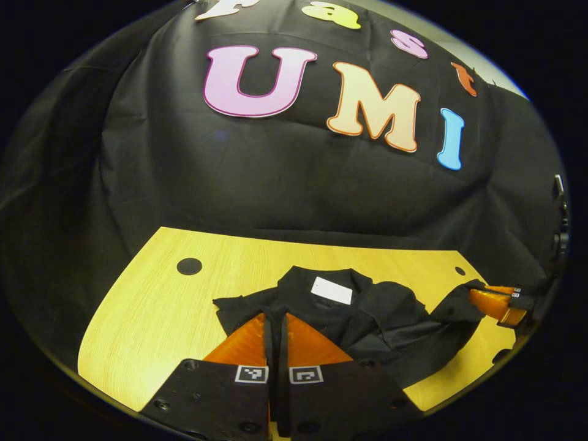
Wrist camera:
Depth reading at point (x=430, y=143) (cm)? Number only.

51.1

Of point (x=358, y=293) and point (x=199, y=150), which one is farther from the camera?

point (x=199, y=150)

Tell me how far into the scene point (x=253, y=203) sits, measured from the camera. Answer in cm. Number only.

54.5

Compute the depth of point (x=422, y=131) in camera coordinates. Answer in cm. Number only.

48.9

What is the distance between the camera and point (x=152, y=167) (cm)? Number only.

46.6

